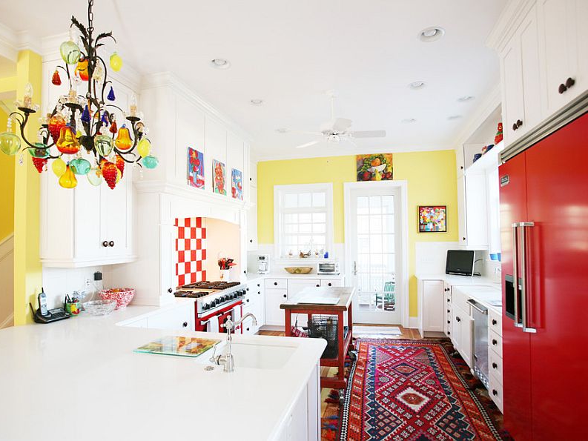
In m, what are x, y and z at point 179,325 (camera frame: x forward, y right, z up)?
(3.27, -1.02, -0.93)

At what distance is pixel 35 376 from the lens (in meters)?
1.52

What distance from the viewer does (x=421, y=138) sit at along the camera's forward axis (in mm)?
5523

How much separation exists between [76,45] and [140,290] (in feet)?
7.40

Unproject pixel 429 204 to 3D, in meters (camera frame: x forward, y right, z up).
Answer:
(5.93, 2.12, 0.26)

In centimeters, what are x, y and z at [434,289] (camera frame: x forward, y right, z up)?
(536, 198, -98)

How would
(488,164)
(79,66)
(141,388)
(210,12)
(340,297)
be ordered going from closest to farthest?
(141,388)
(79,66)
(210,12)
(340,297)
(488,164)

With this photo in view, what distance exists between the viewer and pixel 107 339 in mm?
2090

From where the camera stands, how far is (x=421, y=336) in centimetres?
542

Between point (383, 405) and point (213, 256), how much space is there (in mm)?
2844

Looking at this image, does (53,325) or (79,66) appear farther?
(53,325)

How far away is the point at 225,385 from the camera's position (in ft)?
4.70

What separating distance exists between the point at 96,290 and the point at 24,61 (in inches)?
72.1

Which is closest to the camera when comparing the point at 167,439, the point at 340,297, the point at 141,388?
the point at 167,439

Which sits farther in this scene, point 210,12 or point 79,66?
point 210,12

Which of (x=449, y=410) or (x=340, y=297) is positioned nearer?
(x=449, y=410)

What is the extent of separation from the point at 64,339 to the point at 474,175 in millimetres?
5129

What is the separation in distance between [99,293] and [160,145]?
4.49 ft

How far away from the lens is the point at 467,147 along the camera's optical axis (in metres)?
5.26

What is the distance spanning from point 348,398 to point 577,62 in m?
2.93

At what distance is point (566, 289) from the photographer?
1768mm

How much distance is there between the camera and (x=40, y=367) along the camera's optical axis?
1.64m

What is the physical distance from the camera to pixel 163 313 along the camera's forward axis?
3.09 metres
